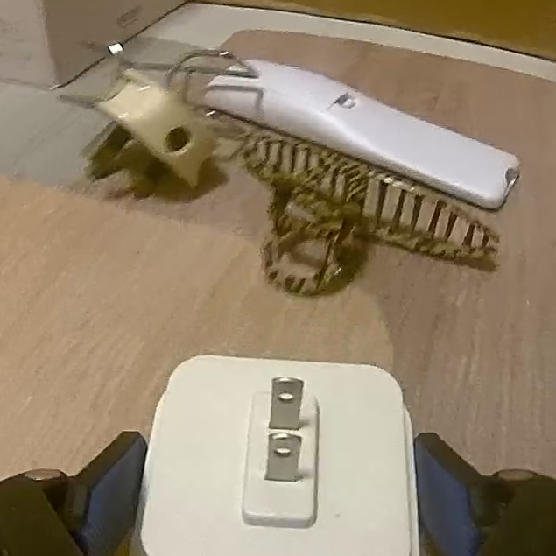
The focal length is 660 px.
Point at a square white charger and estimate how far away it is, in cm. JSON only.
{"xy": [325, 539], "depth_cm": 11.5}
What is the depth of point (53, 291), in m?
0.214
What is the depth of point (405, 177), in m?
0.262
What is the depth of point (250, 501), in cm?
11.9
